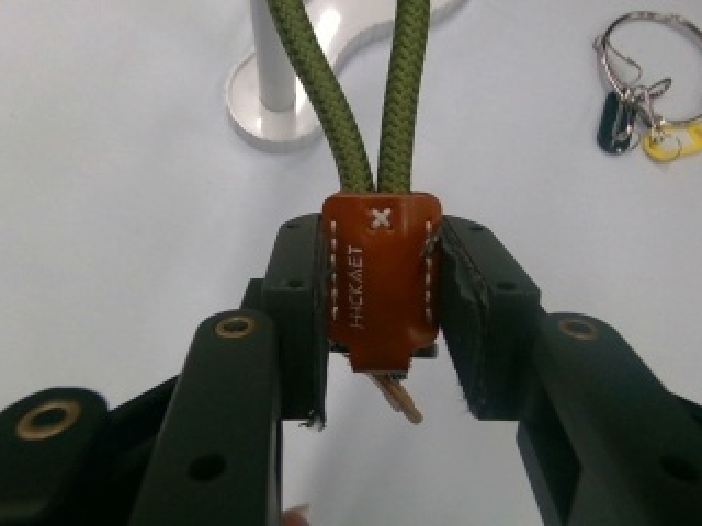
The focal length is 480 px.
Q1. Looking at this photo, what's the depth of the spot at <20, 29>?
[A] 49.8 cm [B] 26.5 cm
A1. B

Q2. At what distance from the camera does the spot at <16, 356> appear?
[A] 14.0 cm [B] 39.2 cm [C] 23.4 cm [D] 65.8 cm
A2. C

Q3. Judge whether the spot at <417, 281> lies more than 23 cm away from the camera.
[A] Yes [B] No
A3. B

Q4. If I drew a straight line from the spot at <529, 33> to the spot at <196, 31>, how long would it be?
[A] 37.9 cm [B] 68.0 cm [C] 21.1 cm
A4. C

Q5. Work out how far the spot at <521, 152> is from the camera's viewpoint.
[A] 62.7 cm [B] 29.3 cm
A5. B

Q6. The spot at <457, 180> is how far from the camera?
[A] 28.4 cm [B] 59.4 cm [C] 124.4 cm [D] 13.5 cm
A6. A

Q7. Depth estimate for the spot at <529, 33>, please.
[A] 31.0 cm [B] 15.1 cm
A7. A

Q8. How far is the spot at <196, 31> from me, looking through this camera?
[A] 14.8 cm [B] 27.9 cm
A8. B

